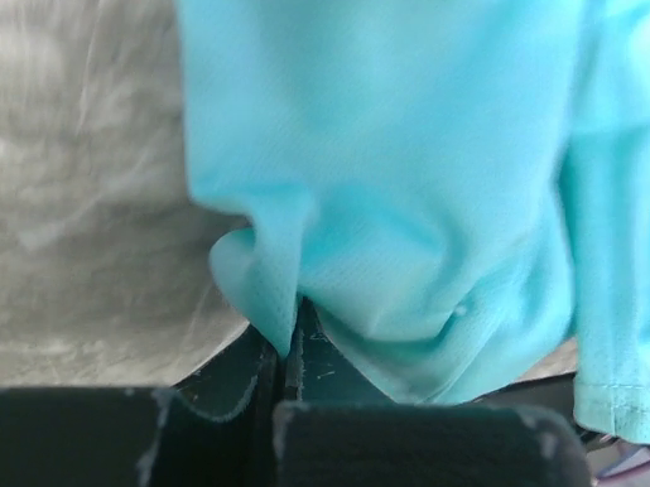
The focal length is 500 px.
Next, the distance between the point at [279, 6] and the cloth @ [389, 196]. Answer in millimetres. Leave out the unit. 53
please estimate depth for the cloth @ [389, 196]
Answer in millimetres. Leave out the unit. 132
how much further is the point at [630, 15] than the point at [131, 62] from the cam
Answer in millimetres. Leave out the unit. 34
